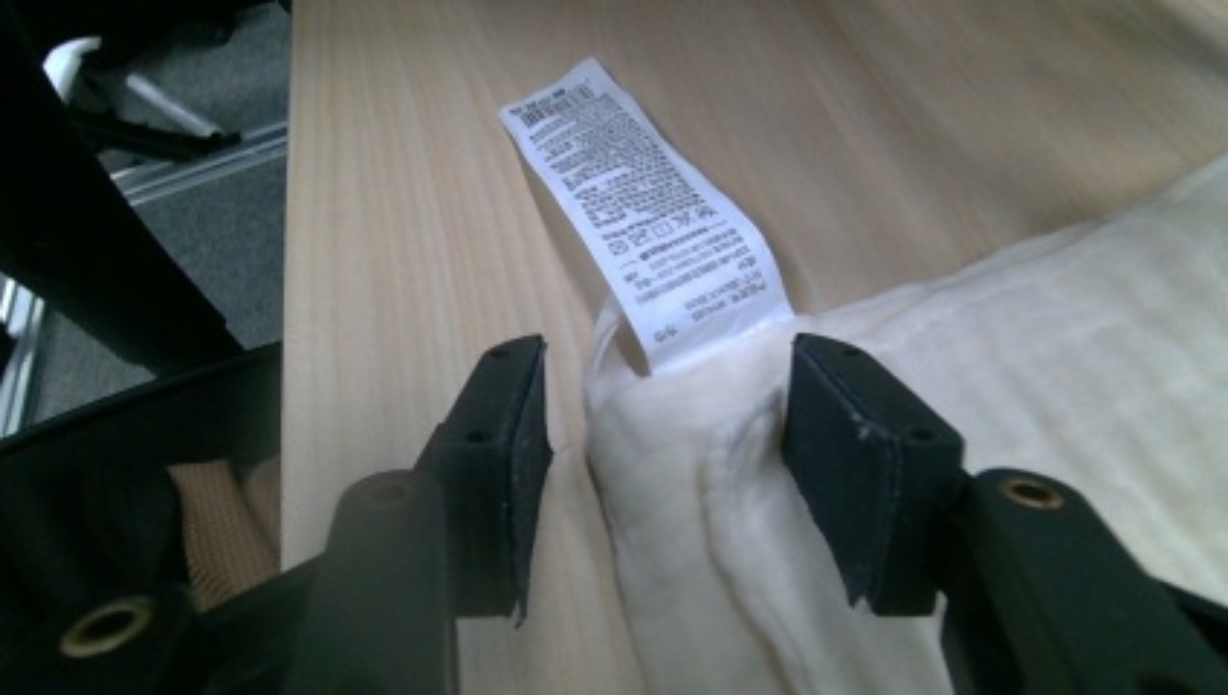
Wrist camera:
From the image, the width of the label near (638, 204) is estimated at 0.03m.
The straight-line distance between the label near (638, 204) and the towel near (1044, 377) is 0.09m.
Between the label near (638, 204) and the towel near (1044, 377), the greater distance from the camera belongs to the label.
